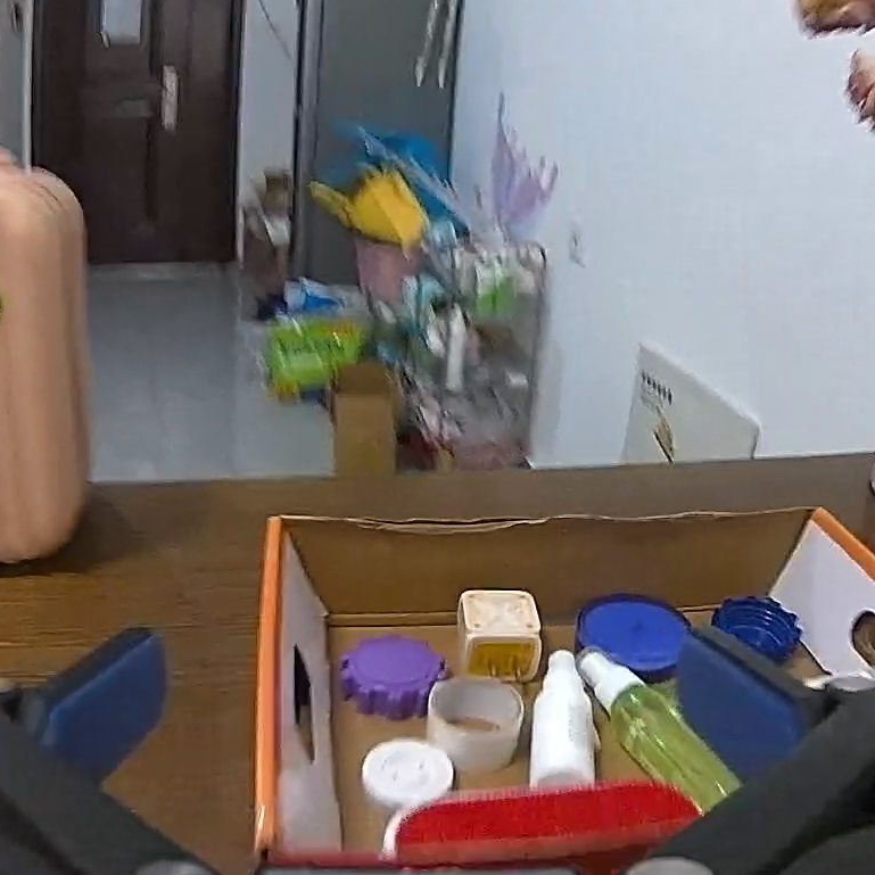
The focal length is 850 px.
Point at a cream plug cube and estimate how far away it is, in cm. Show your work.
Pixel: (498, 630)
Edges: (460, 637), (542, 637)
Size in the image = 542 - 460 = 82 px
True size ≈ 4.2 cm
Distance from the camera = focal length × true size / size in the image = 850 × 4.2 / 82 = 43.5 cm
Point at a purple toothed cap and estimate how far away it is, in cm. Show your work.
Pixel: (393, 676)
Edges: (338, 677), (445, 677)
Size in the image = 445 - 338 = 107 px
True size ≈ 5.3 cm
Distance from the camera = focal length × true size / size in the image = 850 × 5.3 / 107 = 42.1 cm
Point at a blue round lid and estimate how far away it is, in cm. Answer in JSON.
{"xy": [632, 636], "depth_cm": 45.2}
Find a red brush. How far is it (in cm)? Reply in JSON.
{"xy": [544, 818], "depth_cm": 28.2}
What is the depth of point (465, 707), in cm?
38.7
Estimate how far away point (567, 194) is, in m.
1.996
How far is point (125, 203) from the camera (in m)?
4.409
